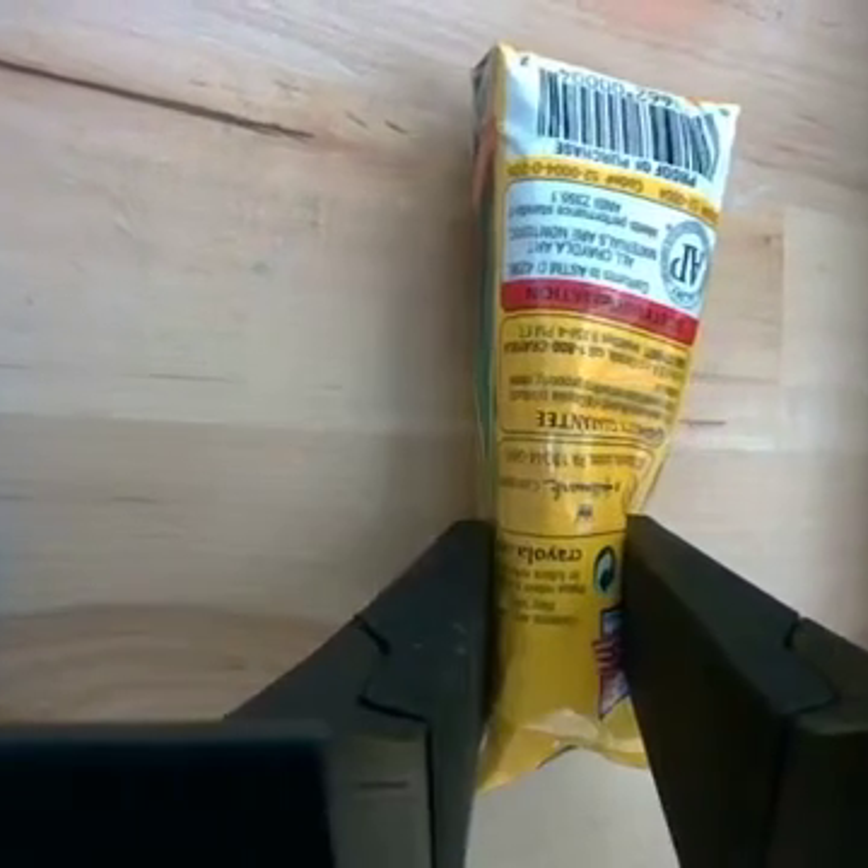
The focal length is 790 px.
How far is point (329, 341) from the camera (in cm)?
10.4
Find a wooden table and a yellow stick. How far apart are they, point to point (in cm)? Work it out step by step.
Wooden table: pixel (90, 362), depth ≈ 9.1 cm
Yellow stick: pixel (582, 362), depth ≈ 9.3 cm
Offset in the image plane ≈ 5.7 cm
Depth offset = 9.3 − 9.1 = 0.2 cm
Distance = √(offset in the image plane² + depth offset²) = √(5.7² + 0.2²) = 5.7 cm
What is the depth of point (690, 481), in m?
0.133
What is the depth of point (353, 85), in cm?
10.5
